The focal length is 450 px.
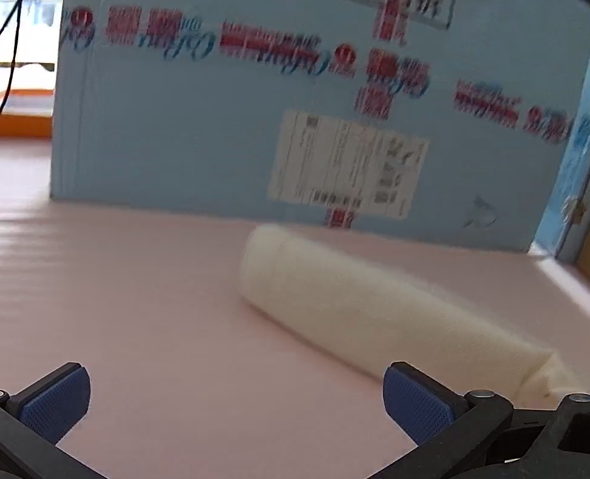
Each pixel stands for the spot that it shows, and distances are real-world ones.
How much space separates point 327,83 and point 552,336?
0.856 feet

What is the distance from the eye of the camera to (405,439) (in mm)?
190

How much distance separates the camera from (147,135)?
32.1 centimetres

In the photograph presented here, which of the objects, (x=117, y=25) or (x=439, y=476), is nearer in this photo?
(x=439, y=476)

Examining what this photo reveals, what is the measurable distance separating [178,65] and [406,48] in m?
0.179

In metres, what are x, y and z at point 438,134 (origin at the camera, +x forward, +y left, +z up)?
(0.372, -0.125, 0.090)

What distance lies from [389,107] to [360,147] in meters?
0.041

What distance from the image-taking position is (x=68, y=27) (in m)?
0.271

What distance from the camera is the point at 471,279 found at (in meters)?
0.364

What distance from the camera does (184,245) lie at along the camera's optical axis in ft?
1.001

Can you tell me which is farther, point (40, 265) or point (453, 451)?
point (40, 265)

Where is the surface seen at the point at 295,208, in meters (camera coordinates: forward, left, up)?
(0.374, -0.001, 0.026)

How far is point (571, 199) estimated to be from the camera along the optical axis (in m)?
0.447

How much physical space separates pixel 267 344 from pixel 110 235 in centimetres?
14.3

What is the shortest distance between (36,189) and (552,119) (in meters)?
0.481

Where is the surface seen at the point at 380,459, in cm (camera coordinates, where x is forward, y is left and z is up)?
(17.6, -3.9, -9.3)

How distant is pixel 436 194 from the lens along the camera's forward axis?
39.7 centimetres

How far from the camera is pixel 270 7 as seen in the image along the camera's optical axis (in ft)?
0.988

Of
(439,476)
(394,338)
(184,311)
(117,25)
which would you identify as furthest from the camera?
(117,25)

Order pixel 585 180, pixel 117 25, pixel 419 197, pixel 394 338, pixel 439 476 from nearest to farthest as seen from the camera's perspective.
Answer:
pixel 439 476 → pixel 394 338 → pixel 117 25 → pixel 419 197 → pixel 585 180

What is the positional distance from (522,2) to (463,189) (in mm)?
187

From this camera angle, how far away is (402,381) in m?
0.127

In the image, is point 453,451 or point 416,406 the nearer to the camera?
point 453,451
